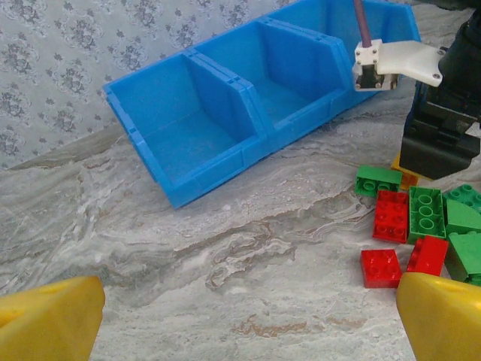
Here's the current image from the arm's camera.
Cropping in from just one edge, from which edge, bottom or top, would the red lego at (x=379, y=263) survive longer than the green lego at (x=373, y=180)? Return JSON.
=> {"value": "top"}
If the camera panned right, would the green brick at (x=464, y=193)'s distance from the centre of the view grow? Return JSON.
=> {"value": "no"}
When pixel columns are numbered from the left, which object has the smaller column index, the green brick at (x=464, y=193) or the red lego at (x=379, y=263)? Return JSON.
=> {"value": "the red lego"}
If the photo is trimmed a little at a time from the top, which of the red lego at (x=379, y=263) or the green brick at (x=464, y=193) gets cut off first? Return JSON.
=> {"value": "the green brick"}
Which direction, right or left, would you tug the green lego at (x=373, y=180) to get it nearer the middle of the image? Return JSON.
=> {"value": "left"}
